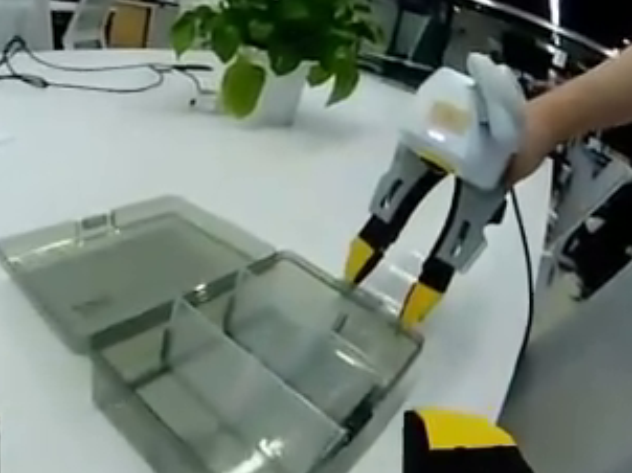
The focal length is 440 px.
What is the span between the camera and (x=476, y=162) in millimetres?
248

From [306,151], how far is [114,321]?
490mm

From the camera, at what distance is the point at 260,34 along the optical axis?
0.623 metres

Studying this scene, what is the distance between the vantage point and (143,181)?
17.07 inches

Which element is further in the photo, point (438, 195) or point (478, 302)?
point (438, 195)

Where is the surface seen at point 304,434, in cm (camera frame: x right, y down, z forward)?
(-0.2, 11.0, 23.2)

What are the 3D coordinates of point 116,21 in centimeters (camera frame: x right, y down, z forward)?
(-185.1, -213.3, 363.1)

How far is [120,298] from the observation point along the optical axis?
23.7 cm

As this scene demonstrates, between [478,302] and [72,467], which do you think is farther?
[478,302]

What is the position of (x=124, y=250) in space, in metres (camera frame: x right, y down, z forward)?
(-0.131, 0.010, 0.283)

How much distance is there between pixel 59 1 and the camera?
8.667ft

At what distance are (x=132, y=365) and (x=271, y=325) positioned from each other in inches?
4.24

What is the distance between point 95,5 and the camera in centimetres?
234.3

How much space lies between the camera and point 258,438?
21.9cm

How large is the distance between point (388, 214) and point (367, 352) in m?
0.107

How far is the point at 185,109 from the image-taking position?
69.8 centimetres

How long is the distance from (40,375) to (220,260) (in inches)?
5.80

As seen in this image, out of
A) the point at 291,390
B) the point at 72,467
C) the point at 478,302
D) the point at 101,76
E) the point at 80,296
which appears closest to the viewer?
the point at 72,467

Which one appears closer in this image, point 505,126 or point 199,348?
point 505,126

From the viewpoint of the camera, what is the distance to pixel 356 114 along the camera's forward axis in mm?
1039

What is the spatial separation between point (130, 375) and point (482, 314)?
0.327 meters

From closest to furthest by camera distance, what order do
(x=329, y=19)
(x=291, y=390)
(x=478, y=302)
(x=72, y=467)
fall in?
(x=72, y=467) → (x=291, y=390) → (x=478, y=302) → (x=329, y=19)

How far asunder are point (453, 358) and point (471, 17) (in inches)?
211.62
